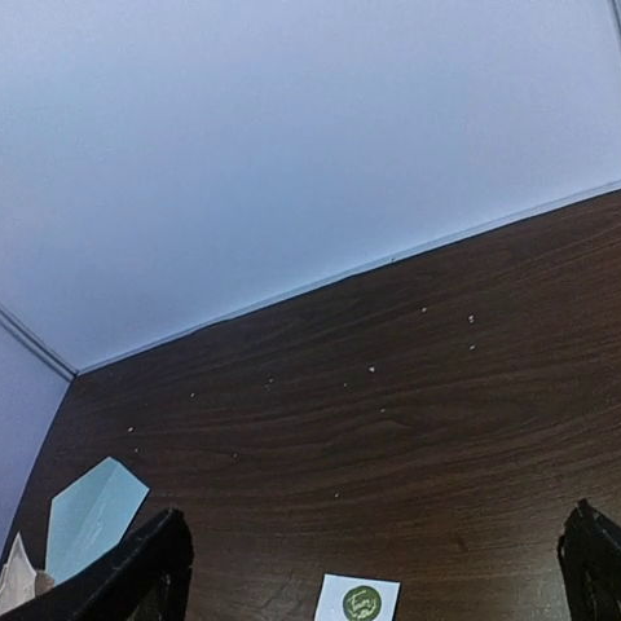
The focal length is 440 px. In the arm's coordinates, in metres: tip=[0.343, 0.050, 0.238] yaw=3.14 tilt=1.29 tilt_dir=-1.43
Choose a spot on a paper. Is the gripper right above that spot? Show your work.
Paper: at (346, 598)
Spot straight below the gripper: (530, 618)
Offset right in the picture ~ -0.138 m
Offset up in the picture ~ 0.034 m
Picture right, in the arm's axes = (cos(yaw), sin(yaw)) = (cos(3.14), sin(3.14)) = (-1.000, 0.002)
Picture up, in the arm's axes = (-sin(yaw), cos(yaw)) = (-0.002, -1.000)
Move = offset right * picture right + offset up * picture up = -0.138 * (-1.000, 0.002) + 0.034 * (-0.002, -1.000) = (0.138, -0.034) m
New position = tip + move = (0.343, 0.050) + (0.138, -0.034) = (0.481, 0.016) m
Length of the move = sqrt(0.138**2 + (-0.034)**2) = 0.142 m
Lined up (within 0.02 m)? 0.142 >= 0.02, so no
